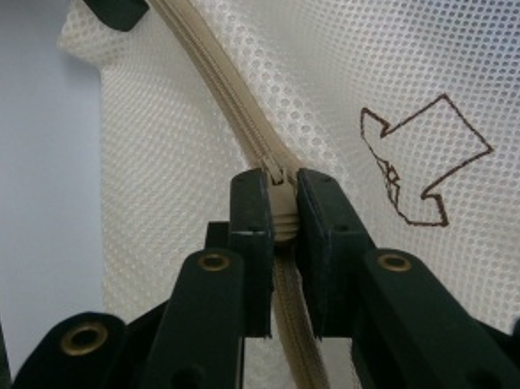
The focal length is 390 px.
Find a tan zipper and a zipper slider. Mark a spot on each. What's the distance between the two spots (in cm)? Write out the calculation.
Tan zipper: at (269, 154), depth ≈ 9.9 cm
Zipper slider: at (282, 198), depth ≈ 9.3 cm
Difference in the image plane ≈ 1.1 cm
Depth difference = 9.9 - 9.3 = 0.6 cm
Distance = √(difference in the image plane² + depth difference²) = √(1.1² + 0.6²) = 1.3 cm
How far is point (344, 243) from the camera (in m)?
0.073
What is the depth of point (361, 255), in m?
0.072
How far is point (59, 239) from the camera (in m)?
0.176
